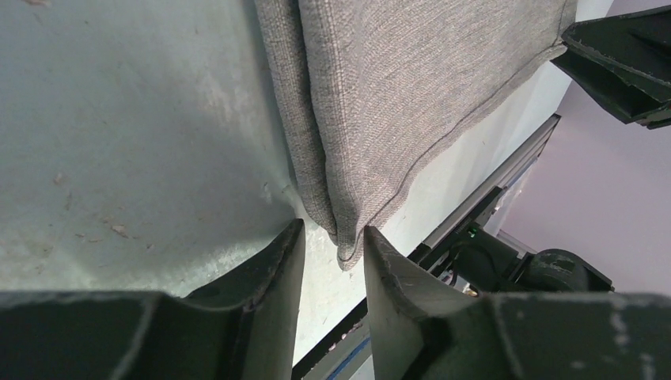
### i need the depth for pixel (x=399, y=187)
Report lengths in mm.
It's 187 millimetres away.

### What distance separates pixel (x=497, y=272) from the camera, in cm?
37.6 centimetres or so.

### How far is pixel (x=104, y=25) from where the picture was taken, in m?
0.065 metres or so.

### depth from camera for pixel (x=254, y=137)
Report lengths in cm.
Depth: 10.7 centimetres.

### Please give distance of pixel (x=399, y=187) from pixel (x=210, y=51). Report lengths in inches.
It's about 5.0 inches.

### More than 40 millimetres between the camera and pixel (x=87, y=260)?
Yes.

